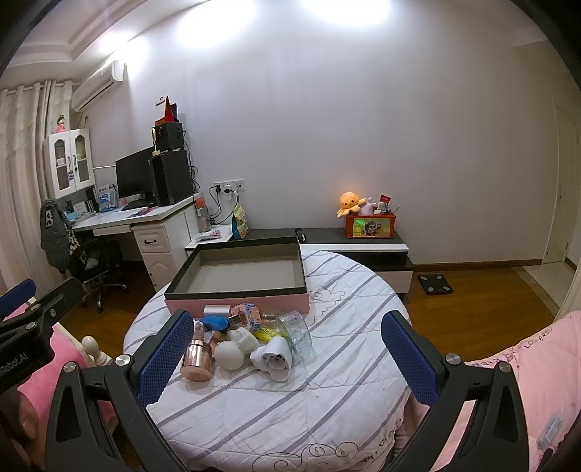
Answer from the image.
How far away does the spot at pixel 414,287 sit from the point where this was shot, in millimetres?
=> 1492 millimetres
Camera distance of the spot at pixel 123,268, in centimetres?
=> 209.4 centimetres
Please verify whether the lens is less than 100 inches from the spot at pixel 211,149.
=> Yep
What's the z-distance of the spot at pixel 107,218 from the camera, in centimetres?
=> 141.7 centimetres
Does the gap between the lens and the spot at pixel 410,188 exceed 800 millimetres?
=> Yep
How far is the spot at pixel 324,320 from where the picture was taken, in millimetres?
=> 378 millimetres
